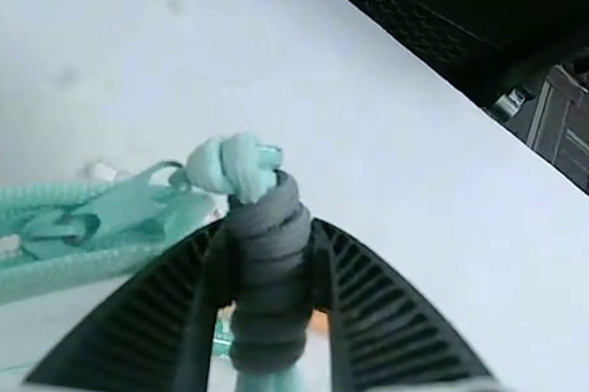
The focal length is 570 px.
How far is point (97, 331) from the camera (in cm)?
9.5
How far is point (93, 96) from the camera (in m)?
0.342
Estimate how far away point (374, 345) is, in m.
0.092
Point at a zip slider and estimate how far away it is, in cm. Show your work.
Location: (121, 210)
Opposite edges: (97, 196), (114, 235)
Size in pixels = √((114 - 97)² + (235 - 196)²) = 43 px
True size ≈ 1.2 cm
Depth = focal length × true size / size in pixels = 570 × 1.2 / 43 = 15.9 cm
